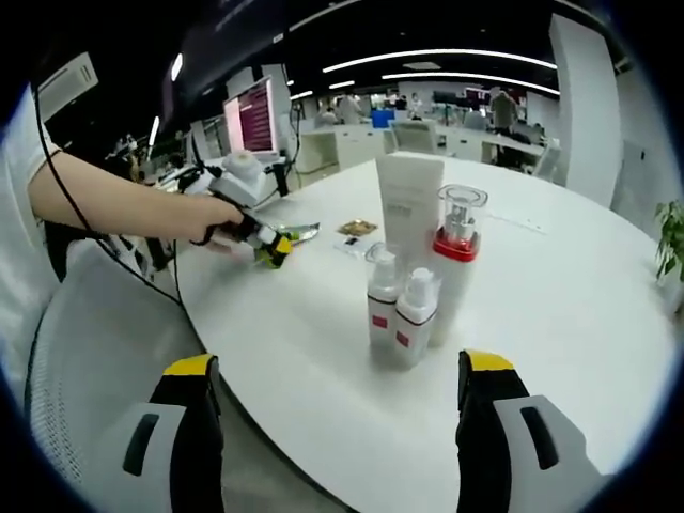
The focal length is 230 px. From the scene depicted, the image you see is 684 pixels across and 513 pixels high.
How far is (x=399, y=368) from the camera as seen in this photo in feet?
0.704

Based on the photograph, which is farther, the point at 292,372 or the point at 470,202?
the point at 292,372

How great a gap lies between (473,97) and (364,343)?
5510 millimetres

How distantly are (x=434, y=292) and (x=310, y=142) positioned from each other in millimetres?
3924

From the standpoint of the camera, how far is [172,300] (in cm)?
35.7

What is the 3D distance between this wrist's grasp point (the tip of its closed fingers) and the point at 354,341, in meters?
0.131

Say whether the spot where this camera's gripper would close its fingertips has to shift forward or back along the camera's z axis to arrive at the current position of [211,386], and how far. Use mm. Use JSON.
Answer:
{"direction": "back", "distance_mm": 53}

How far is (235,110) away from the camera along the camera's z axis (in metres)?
0.590

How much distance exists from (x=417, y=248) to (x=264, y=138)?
566mm

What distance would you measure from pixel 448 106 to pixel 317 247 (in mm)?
5875

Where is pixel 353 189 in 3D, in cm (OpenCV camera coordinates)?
(4.5, -20.7, 66.6)

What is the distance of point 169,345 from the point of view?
0.879 ft

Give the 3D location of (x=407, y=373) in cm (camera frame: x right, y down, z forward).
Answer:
(7.3, 12.1, 20.7)

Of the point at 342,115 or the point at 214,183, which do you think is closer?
the point at 214,183

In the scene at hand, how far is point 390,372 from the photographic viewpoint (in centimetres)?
21.2

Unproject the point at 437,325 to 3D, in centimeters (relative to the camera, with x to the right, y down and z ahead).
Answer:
(10.3, 7.0, 21.1)

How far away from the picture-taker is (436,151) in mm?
1782

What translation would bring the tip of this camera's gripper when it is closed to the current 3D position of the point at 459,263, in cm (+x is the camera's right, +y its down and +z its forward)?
(8.4, -5.1, 3.3)

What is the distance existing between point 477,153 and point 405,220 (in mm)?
2343

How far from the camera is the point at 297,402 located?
0.641 feet

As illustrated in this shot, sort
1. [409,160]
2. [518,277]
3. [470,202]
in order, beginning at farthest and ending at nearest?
1. [518,277]
2. [409,160]
3. [470,202]

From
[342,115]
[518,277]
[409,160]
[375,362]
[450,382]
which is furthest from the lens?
[342,115]

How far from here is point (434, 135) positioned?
169.3 cm

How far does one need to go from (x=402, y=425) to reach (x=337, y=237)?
352 millimetres

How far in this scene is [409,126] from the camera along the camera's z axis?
1759mm

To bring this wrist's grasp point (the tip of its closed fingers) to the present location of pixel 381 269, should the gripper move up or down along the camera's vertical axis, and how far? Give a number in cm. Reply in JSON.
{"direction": "up", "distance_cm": 4.6}
